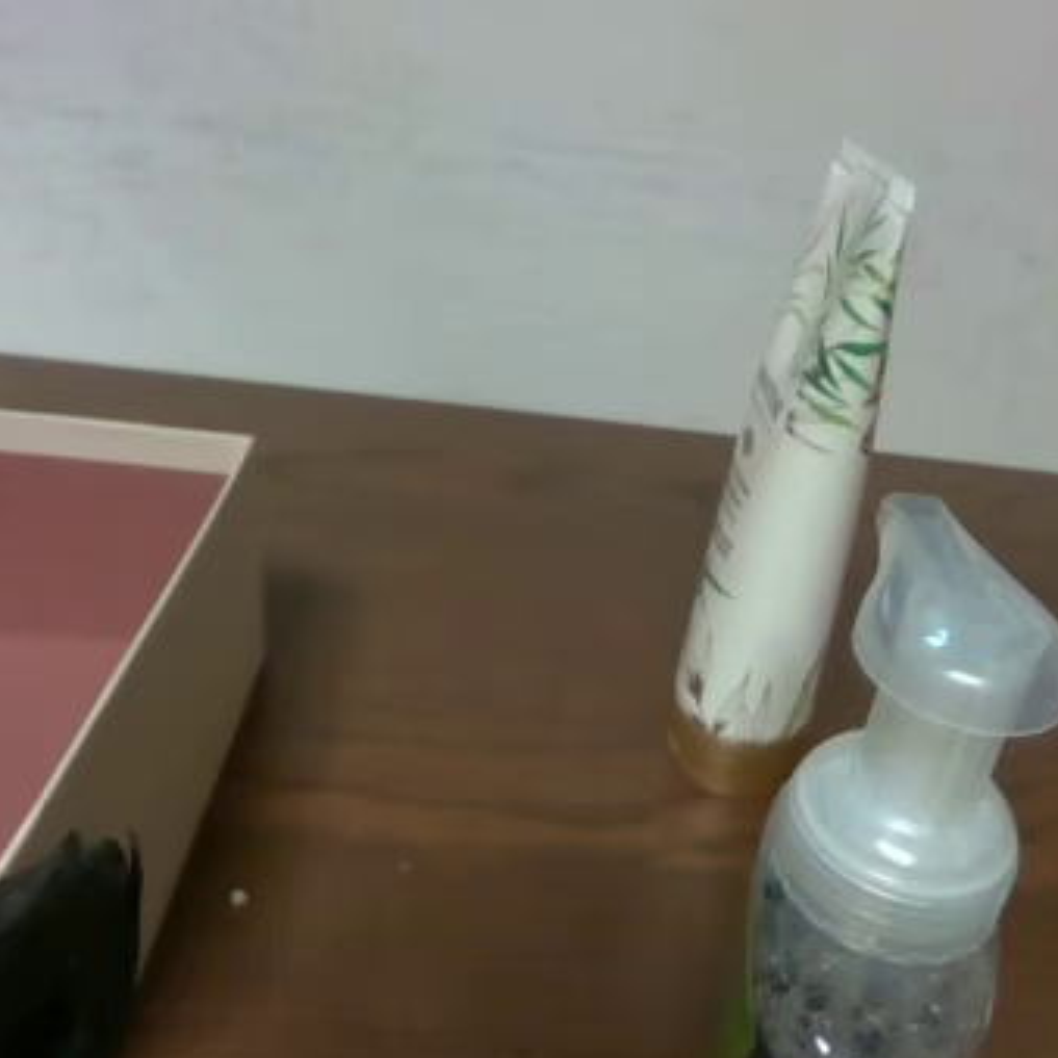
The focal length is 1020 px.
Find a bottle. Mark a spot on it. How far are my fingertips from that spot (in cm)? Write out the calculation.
Where the fingertips would meet: pixel (631, 929), depth ≈ 9.5 cm
Bottle: pixel (887, 844), depth ≈ 16.6 cm
Ahead = object depth − fingertip depth = 16.6 − 9.5 = 7.1 cm
Right of the fingertips ≈ 4.2 cm
Down from the fingertips ≈ 1.2 cm
Total distance = √(ahead² + right² + down²) = √(7.1² + 4.2² + 1.2²) = 8.3 cm
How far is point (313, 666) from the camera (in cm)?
38.3
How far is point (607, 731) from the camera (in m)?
0.373
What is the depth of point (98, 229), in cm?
54.7
